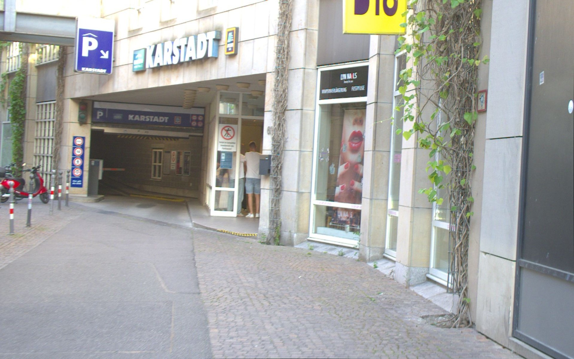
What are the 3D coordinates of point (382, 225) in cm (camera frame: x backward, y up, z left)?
(-1589, -77, -151)

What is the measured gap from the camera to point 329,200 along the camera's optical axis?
18296 millimetres

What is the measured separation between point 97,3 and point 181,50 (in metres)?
7.83

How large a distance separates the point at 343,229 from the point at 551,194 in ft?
34.3

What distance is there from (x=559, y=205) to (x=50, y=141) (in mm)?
30640

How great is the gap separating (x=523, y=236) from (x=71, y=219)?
17056 mm

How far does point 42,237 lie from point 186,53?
6.37 m

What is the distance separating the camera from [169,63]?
81.4ft

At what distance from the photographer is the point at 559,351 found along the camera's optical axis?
7.47 meters

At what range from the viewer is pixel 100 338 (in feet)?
28.1

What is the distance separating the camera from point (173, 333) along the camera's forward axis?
8936 mm

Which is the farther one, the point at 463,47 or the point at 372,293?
the point at 372,293

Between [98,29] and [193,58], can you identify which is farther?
[98,29]

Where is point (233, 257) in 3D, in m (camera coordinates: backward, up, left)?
(-15.78, -1.25, 0.80)

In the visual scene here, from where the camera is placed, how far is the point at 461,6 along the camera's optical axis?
9.64 meters

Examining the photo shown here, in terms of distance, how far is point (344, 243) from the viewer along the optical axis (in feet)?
58.1

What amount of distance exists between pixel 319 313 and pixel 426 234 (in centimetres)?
299

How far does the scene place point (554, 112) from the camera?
7736 mm

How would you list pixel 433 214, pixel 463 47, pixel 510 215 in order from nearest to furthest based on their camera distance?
pixel 510 215
pixel 463 47
pixel 433 214

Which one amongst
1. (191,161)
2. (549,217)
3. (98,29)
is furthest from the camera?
(191,161)

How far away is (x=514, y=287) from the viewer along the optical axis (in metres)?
8.42

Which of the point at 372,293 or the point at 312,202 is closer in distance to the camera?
the point at 372,293

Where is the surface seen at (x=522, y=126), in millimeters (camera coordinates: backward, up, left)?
(-8432, 402, -1950)
